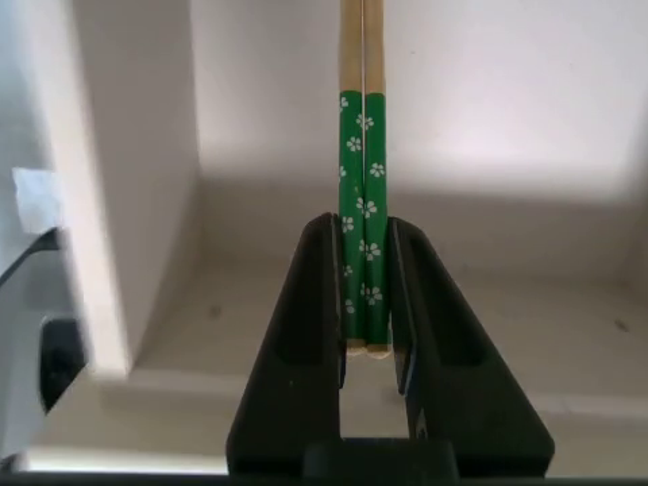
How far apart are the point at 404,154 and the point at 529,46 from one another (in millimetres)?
99

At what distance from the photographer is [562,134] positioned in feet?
0.945

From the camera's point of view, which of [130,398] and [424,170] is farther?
[424,170]

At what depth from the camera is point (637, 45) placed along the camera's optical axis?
0.845 feet

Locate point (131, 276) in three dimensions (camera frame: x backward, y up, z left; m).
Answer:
(-0.195, -0.015, 0.085)

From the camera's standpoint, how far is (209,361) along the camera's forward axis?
216mm

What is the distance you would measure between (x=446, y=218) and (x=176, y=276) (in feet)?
0.626

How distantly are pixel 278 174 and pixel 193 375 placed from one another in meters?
0.157

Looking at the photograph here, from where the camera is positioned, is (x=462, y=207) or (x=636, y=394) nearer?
(x=636, y=394)

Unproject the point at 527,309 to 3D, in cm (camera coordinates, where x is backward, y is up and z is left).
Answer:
(-29.0, -4.5, -13.5)

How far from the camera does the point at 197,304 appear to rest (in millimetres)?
263

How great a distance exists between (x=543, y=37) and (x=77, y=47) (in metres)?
0.249

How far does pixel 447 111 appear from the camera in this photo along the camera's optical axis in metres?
0.286

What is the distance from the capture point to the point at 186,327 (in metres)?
0.241

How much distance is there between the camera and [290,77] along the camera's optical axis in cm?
28.1

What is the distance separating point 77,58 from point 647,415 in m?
0.286

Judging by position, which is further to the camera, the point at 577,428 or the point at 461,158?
the point at 461,158

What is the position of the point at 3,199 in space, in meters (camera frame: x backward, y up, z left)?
(-0.714, 0.071, 0.520)

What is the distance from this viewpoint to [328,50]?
0.890 ft

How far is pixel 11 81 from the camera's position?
0.609 m

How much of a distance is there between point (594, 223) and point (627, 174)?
40 mm
